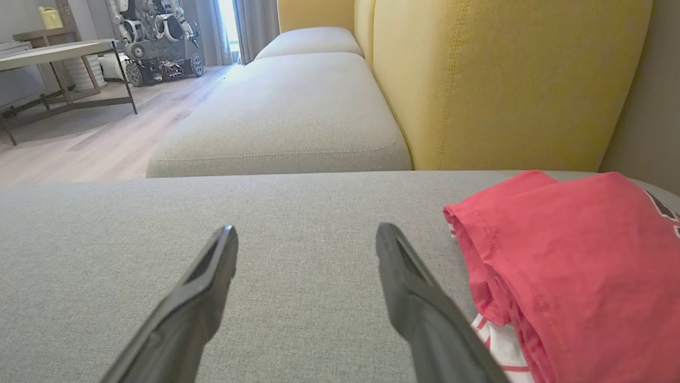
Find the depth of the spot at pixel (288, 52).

Estimated at 1766 millimetres.

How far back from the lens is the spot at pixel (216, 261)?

I'd say 88 millimetres.

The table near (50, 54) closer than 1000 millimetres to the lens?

No

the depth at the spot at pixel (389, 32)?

The depth is 1106 millimetres.

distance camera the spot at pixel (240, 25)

The spot at pixel (240, 25) sits about 3554 millimetres away.

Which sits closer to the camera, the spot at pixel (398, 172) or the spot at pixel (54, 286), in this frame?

The closer one is the spot at pixel (54, 286).

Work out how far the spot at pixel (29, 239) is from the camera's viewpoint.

It's about 371 millimetres away.

